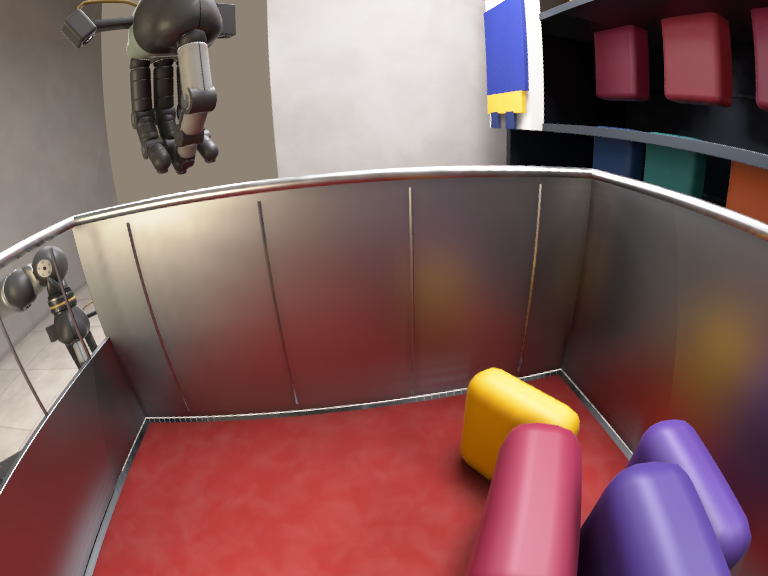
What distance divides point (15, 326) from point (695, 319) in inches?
116.94

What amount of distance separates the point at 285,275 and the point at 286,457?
0.301 metres

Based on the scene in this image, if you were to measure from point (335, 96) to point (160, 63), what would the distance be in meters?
2.290

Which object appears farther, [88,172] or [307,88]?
[88,172]

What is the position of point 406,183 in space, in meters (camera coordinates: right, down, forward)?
(0.033, -0.155, 0.542)

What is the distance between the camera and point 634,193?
18.90 inches

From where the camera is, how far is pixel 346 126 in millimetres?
2351

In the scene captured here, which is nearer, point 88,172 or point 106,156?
point 88,172

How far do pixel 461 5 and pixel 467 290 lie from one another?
8.202ft

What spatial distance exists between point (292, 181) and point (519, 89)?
169.3cm

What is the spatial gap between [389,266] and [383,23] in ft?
7.527

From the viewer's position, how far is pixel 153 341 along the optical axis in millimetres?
579

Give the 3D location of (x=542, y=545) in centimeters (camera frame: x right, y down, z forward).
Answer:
(11.9, 19.3, 21.7)

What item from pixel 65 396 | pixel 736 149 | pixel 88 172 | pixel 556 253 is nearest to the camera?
pixel 65 396

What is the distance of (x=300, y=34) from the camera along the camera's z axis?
2039 millimetres

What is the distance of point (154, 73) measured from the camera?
24.4 cm

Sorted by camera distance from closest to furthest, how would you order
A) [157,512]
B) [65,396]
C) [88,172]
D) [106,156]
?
[65,396], [157,512], [88,172], [106,156]

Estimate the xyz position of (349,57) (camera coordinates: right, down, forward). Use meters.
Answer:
(-0.229, -1.529, 2.157)

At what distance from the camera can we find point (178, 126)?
9.47 inches

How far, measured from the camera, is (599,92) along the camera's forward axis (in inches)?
63.70

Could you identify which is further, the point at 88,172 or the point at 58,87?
the point at 88,172

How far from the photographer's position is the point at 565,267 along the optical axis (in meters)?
0.646

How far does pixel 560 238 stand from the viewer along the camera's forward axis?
0.619 meters
